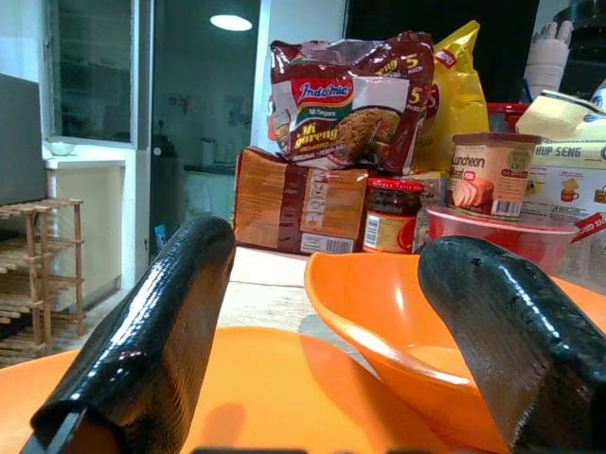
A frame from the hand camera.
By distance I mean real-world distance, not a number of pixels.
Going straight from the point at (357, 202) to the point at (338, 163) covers 2 inches.
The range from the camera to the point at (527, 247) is 13 inches.
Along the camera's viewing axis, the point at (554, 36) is 24 inches out.
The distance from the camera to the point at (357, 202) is 18 inches.
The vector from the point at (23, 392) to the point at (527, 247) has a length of 14 inches.
